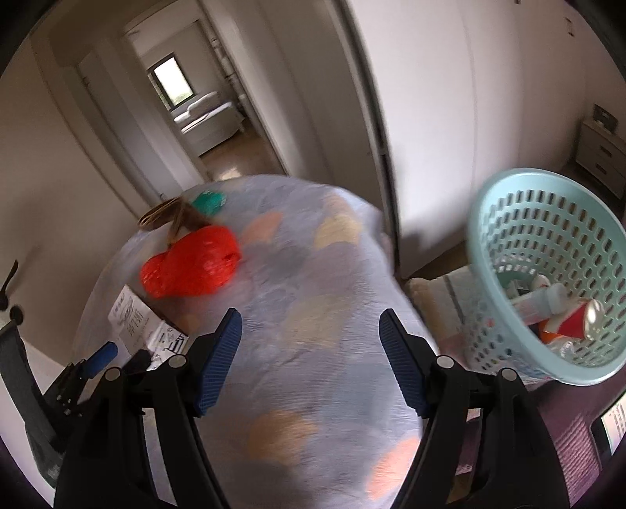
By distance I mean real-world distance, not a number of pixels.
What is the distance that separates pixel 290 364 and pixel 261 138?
3082mm

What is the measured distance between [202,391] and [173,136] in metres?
2.298

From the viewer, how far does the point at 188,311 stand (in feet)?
0.737

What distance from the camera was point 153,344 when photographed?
0.174m

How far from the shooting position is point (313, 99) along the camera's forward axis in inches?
29.19

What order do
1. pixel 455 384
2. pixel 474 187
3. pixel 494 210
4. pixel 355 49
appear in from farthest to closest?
pixel 474 187
pixel 355 49
pixel 494 210
pixel 455 384

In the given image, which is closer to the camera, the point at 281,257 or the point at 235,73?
the point at 281,257

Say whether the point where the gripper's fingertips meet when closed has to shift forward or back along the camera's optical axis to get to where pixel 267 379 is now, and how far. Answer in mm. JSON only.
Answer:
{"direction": "forward", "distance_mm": 29}

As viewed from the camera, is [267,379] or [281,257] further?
[281,257]

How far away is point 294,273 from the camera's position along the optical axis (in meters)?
0.209

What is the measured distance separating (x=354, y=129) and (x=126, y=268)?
0.604 m

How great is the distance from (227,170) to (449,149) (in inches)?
94.76

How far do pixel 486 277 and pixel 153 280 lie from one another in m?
0.315

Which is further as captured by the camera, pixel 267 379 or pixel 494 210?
pixel 494 210

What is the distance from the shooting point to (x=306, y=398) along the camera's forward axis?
141 millimetres

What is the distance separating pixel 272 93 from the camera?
31.69 inches

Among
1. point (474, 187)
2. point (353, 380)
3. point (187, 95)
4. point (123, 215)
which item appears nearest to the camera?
point (353, 380)

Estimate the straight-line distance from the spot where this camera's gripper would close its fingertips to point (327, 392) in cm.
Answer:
5.6

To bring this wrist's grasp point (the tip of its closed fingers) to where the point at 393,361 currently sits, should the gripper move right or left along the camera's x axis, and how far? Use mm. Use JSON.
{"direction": "right", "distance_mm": 34}

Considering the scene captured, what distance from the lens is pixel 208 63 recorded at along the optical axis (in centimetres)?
313.2

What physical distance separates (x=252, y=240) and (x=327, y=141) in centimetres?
79.2

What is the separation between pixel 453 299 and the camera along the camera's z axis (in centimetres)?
38.7

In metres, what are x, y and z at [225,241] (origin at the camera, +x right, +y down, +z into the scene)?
(-0.081, -0.012, 0.214)

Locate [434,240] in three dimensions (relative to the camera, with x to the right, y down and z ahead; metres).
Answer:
(0.445, -0.049, 0.799)

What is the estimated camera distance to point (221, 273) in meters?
0.214

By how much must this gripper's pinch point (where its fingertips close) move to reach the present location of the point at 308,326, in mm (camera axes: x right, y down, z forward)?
(-4, 17, 46)

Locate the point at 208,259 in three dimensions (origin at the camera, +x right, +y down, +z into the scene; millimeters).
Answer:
(-93, 5, 203)
